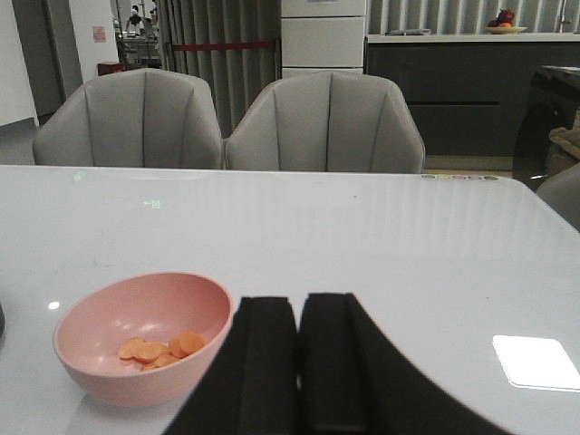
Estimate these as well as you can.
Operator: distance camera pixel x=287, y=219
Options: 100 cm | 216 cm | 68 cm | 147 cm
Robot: 68 cm
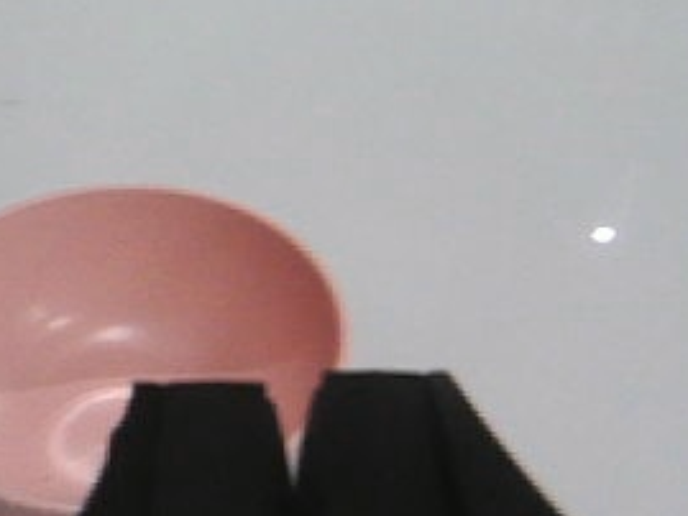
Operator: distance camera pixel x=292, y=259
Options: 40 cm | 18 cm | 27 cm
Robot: 40 cm
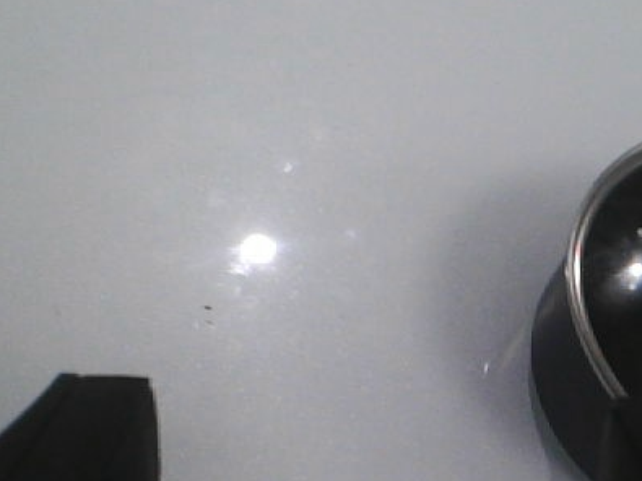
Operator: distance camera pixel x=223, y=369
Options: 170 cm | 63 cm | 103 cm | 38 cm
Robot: 38 cm
